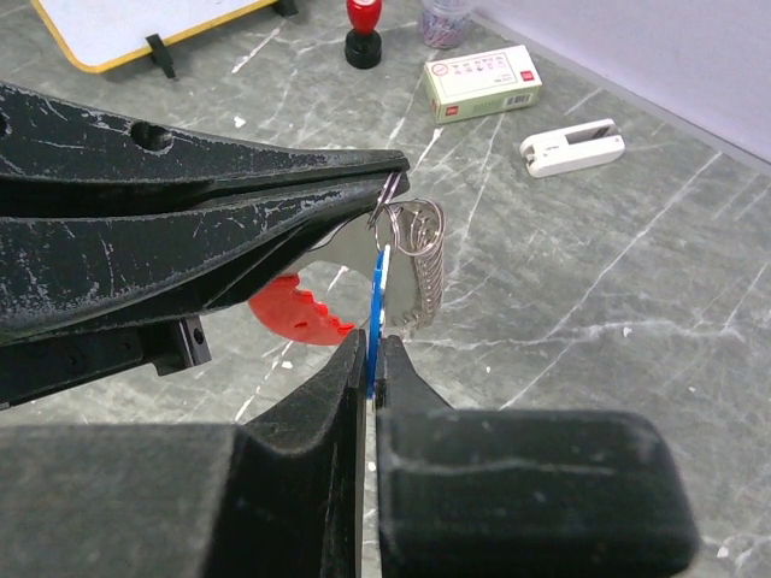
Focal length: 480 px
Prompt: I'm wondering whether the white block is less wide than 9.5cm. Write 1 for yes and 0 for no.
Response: 1

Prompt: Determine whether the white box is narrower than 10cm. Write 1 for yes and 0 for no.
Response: 1

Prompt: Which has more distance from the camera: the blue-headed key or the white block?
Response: The white block.

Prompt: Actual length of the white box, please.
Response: ~11.6cm.

